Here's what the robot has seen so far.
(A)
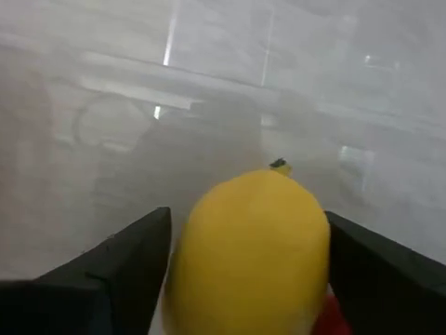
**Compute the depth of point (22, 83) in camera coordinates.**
4.7 inches

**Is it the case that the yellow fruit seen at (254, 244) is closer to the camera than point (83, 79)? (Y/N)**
Y

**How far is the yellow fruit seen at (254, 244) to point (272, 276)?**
0.4 inches

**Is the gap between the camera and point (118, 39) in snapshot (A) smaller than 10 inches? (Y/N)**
Y

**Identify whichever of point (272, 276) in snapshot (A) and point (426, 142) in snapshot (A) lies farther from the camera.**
point (426, 142) in snapshot (A)

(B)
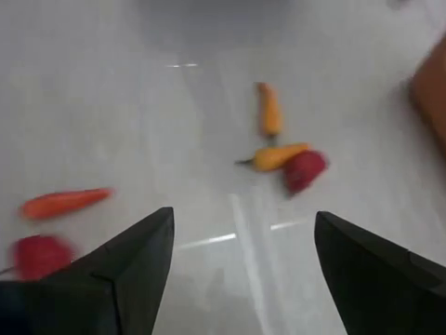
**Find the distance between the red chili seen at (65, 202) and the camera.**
8.0 inches

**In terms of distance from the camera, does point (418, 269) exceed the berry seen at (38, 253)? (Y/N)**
N

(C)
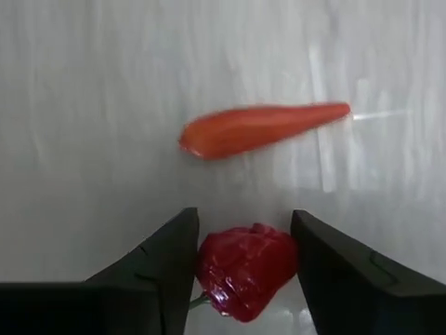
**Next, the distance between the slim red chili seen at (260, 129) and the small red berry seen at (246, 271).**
1.8 inches

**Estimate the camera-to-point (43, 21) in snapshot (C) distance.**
4.3 inches

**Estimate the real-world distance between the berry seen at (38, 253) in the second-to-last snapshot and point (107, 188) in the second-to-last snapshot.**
2.4 inches

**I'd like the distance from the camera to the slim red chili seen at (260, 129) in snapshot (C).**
3.9 inches

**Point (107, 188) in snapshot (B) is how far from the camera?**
8.8 inches

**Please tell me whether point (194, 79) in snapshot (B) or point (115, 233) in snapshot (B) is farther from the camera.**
point (194, 79) in snapshot (B)

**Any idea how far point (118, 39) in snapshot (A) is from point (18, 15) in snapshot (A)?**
1.6 inches

